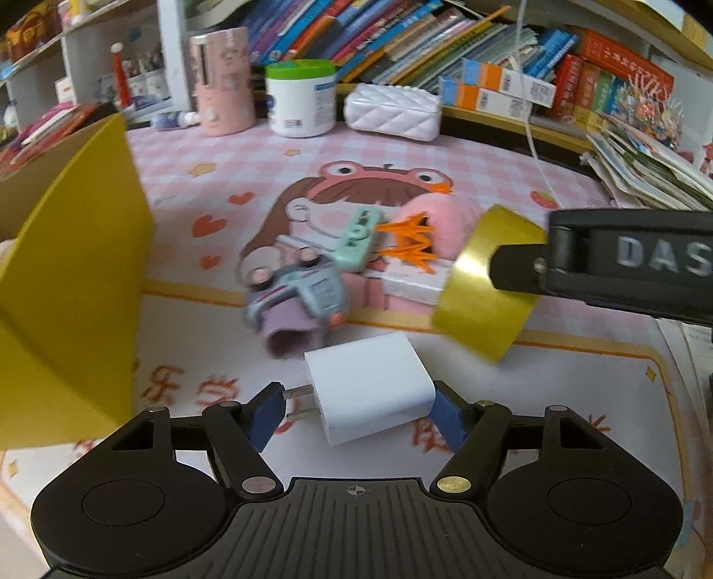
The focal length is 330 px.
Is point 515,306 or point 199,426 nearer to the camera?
point 199,426

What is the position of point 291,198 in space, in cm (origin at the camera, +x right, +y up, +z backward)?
(-6.3, 10.2, -29.6)

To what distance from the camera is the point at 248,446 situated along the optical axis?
0.248 ft

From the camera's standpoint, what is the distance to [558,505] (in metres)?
0.047

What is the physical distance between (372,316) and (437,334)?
0.140 feet

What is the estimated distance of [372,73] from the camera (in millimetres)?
460

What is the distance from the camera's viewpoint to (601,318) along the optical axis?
8.68 inches

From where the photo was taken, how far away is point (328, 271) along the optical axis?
0.180 m

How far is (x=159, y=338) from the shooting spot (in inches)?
7.52

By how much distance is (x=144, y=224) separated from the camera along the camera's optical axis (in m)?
0.239

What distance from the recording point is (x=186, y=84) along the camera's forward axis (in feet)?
1.355

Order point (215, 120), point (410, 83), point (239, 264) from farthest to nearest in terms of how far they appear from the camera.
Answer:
point (410, 83) → point (215, 120) → point (239, 264)

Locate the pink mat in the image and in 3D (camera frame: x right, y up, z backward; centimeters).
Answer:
(223, 178), at (-14.7, 14.0, -32.1)

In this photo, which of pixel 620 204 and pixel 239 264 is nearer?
pixel 239 264

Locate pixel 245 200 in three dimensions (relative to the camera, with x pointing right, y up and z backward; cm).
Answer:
(-10.8, 10.1, -29.2)

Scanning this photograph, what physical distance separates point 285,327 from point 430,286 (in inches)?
3.81

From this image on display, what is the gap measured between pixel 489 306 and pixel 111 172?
0.253m
